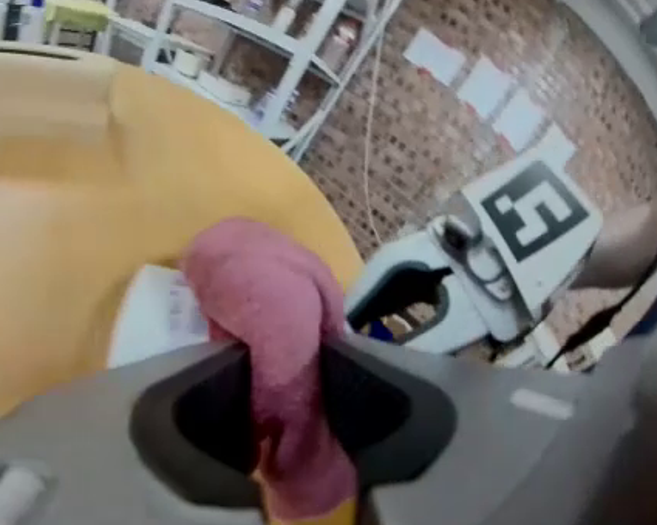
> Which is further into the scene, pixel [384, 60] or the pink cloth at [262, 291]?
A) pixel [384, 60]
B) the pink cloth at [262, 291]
A)
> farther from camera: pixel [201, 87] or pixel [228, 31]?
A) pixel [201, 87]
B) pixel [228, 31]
B)
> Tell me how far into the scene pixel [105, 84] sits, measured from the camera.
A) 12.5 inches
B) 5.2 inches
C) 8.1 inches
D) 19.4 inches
B)
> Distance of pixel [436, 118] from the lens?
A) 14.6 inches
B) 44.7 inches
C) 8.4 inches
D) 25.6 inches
B)
